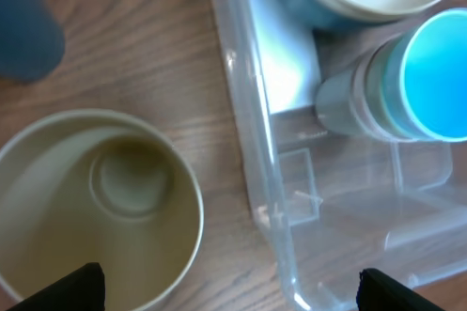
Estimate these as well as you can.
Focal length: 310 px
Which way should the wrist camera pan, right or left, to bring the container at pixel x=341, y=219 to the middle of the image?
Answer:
right
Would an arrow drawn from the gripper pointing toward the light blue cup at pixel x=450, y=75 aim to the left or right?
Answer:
right
